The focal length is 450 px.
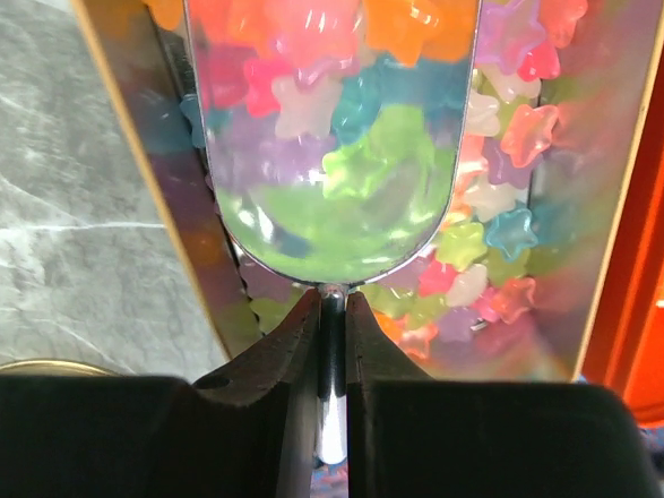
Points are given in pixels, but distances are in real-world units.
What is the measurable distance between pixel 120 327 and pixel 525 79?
17.4 cm

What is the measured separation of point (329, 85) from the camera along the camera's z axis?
105mm

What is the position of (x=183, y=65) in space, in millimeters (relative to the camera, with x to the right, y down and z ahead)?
(-41, -51, 125)

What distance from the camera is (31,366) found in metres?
0.187

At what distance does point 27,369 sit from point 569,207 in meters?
0.216

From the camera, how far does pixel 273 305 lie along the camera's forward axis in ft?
0.568

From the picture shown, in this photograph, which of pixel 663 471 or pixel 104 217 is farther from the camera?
pixel 663 471

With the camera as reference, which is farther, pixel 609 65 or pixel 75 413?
pixel 609 65

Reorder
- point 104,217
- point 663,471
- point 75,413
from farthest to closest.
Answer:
point 663,471
point 104,217
point 75,413

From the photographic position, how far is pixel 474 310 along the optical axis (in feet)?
0.600

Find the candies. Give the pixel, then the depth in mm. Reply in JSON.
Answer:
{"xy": [489, 237], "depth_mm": 163}

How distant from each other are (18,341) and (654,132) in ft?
0.749

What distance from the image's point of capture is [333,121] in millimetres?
108

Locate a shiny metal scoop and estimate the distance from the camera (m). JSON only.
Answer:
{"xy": [330, 147], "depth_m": 0.111}

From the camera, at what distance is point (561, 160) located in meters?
0.136

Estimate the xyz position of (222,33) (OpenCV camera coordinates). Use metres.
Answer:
(-0.025, -0.049, 0.101)

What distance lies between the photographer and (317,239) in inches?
4.67

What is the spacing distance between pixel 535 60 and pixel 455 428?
0.129 meters

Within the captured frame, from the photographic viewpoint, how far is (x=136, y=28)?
0.111 meters
